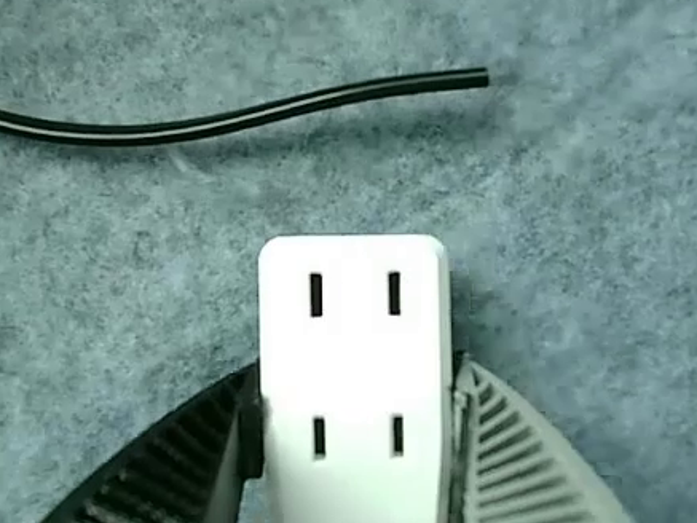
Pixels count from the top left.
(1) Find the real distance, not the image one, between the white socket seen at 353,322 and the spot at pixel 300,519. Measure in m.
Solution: 0.033 m
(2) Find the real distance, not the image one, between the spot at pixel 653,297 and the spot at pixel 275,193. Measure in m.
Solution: 0.073 m
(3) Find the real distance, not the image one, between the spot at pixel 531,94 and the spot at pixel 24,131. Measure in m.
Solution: 0.097 m
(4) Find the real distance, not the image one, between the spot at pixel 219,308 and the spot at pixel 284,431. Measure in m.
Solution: 0.034 m
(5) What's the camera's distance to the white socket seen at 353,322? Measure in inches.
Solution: 4.5 in
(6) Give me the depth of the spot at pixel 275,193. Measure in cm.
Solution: 14.0 cm
